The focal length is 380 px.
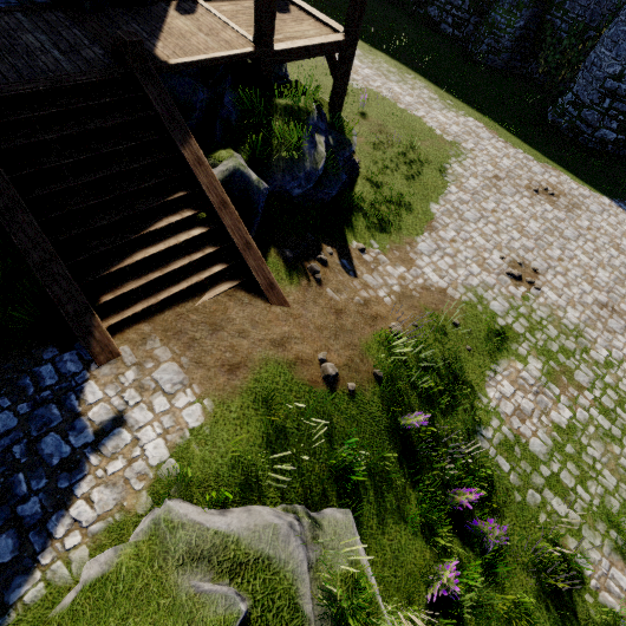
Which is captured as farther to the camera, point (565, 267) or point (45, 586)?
point (565, 267)

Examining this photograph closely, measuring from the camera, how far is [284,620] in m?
4.57

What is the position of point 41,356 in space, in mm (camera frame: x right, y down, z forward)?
(-4098, 644, 5921)

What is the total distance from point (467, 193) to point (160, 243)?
37.4 ft

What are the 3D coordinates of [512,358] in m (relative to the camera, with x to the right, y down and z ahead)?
(5.28, 1.19, 9.85)

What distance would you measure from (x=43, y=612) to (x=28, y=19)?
32.3ft

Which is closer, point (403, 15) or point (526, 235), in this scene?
point (526, 235)

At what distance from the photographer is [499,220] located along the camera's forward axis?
13.1 m

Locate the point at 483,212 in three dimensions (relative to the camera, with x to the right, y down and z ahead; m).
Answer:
(6.15, -3.64, 13.25)

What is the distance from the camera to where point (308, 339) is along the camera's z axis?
24.4 ft

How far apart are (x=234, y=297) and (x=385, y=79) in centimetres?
1641

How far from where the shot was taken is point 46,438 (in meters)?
5.31

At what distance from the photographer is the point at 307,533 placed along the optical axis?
553 centimetres

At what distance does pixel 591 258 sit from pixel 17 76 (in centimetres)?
1618

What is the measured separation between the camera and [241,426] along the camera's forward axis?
6037 millimetres

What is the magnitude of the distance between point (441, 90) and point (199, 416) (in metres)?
19.9

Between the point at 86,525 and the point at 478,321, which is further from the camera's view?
the point at 478,321

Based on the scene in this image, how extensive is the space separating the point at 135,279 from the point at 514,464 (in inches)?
338

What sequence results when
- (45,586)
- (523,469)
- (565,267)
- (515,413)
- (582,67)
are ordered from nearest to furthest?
(45,586) → (523,469) → (515,413) → (565,267) → (582,67)

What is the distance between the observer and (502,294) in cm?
1109

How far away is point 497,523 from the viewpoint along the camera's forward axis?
7.56 metres

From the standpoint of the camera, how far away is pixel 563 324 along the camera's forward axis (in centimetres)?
1087

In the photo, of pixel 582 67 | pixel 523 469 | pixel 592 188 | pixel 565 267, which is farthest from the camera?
pixel 582 67
